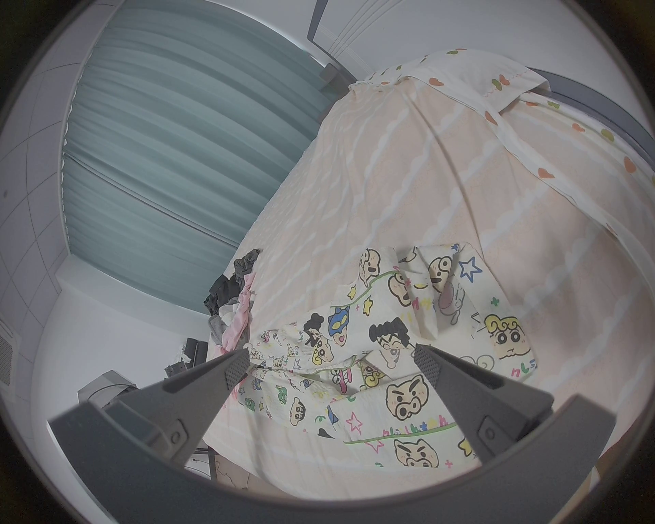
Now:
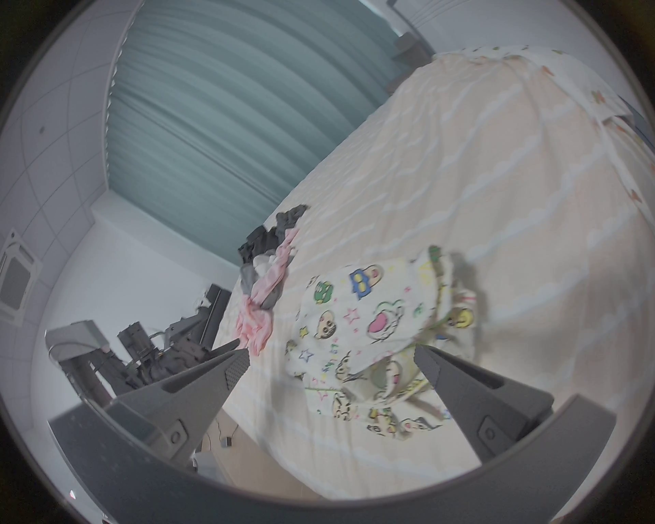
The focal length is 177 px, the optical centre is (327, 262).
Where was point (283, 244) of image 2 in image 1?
[244, 290]
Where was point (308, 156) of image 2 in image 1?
[256, 197]
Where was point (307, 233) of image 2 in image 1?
[262, 276]
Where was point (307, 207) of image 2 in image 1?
[260, 250]
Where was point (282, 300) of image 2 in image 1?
[249, 344]
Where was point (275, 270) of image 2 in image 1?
[239, 317]
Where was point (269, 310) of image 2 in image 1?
hidden
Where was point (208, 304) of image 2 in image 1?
[188, 360]
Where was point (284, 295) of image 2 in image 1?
[251, 339]
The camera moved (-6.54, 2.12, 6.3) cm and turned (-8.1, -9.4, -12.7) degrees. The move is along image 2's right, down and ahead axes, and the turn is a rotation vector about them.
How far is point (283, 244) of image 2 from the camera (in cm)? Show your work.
Same point in image 1: (244, 290)
Lens distortion: small
Corrected for the turn = (244, 290) rotated by (8.1, 9.4, 12.7) degrees = (276, 249)
Shift in x = 276 - 283 = -7 px, too small to triangulate
Estimated depth ≈ 71.5 cm
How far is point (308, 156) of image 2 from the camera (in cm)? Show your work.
Same point in image 1: (256, 197)
Lens distortion: too large to triangulate
Estimated depth ≈ 134.1 cm
